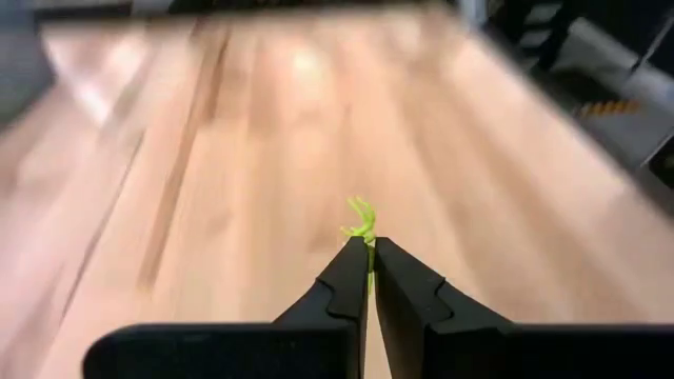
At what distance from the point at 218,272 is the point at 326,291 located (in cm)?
14.6

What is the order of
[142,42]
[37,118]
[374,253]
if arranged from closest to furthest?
[374,253], [37,118], [142,42]

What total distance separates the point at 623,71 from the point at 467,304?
2.73 m

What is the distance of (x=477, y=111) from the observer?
12.05 inches

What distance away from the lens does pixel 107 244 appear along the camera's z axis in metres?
0.21

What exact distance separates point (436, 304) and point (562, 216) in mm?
200

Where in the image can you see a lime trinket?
(369, 220)

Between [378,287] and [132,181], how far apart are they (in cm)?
23.2

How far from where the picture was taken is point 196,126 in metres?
0.30

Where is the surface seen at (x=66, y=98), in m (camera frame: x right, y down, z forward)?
(-0.274, -0.095, 0.338)

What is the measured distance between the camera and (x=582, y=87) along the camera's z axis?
1925 millimetres

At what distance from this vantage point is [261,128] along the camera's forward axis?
0.968 ft

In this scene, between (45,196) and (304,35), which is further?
(304,35)

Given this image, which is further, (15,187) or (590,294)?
(15,187)

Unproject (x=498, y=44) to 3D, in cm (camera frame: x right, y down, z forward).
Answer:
(18.8, -17.6, 40.2)

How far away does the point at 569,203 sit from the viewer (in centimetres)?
22.6

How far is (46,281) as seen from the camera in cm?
19.4

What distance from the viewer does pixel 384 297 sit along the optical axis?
8.7 centimetres
